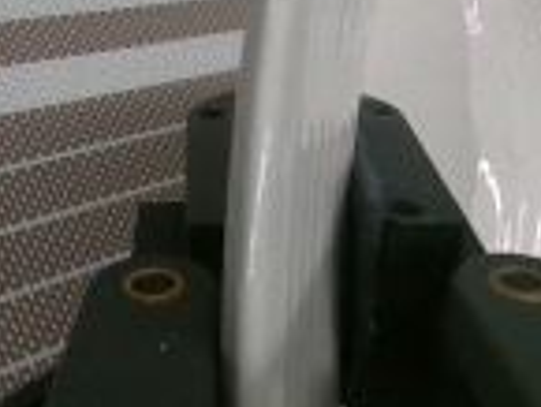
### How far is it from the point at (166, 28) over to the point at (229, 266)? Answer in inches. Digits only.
5.7

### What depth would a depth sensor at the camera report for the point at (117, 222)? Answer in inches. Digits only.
6.9

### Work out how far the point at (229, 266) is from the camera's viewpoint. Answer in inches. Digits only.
2.9

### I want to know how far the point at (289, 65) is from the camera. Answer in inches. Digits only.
3.0

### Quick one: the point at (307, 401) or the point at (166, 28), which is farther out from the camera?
point at (166, 28)

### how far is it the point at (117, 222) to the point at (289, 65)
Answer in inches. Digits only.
4.3

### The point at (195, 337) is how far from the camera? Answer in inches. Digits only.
2.8

